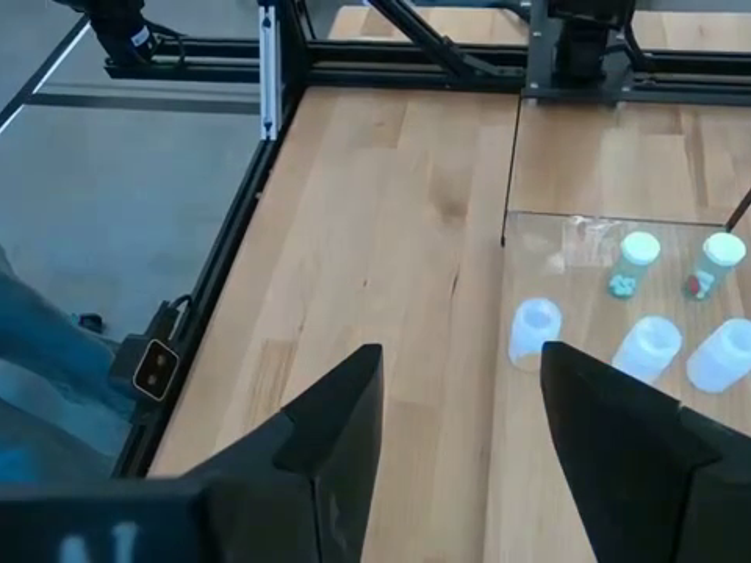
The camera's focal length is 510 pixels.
Question for the scene: gripper goes 10 centimetres ahead in its facing direction — is the stray bottle seen at (639, 244) still beyond it?
Yes.

If I wanted my jaws lined up with the stray bottle seen at (639, 244), how far would I slide sideways? Use centimeters.
right: 15.1

